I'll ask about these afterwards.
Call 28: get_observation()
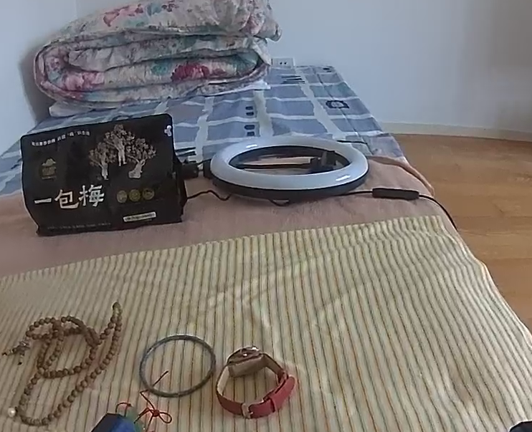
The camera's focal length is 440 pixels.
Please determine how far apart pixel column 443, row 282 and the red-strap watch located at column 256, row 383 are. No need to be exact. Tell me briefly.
~23cm
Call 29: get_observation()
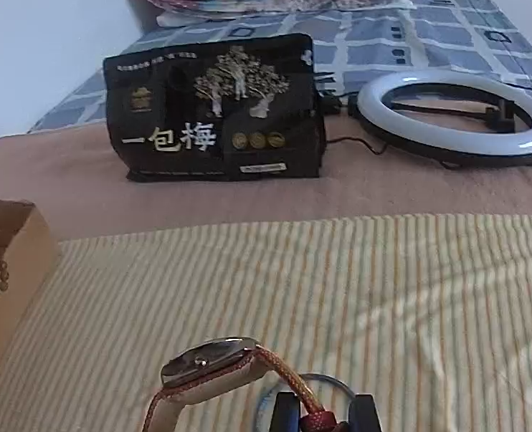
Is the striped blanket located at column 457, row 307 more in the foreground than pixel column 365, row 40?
Yes.
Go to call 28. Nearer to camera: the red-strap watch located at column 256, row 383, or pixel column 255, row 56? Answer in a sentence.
The red-strap watch located at column 256, row 383 is closer.
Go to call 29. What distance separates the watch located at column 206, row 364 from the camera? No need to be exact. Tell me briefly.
Estimated at 12cm.
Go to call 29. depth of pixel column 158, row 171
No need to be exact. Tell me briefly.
Around 50cm.
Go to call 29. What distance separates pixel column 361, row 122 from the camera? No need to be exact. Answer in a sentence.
It's roughly 51cm from the lens.
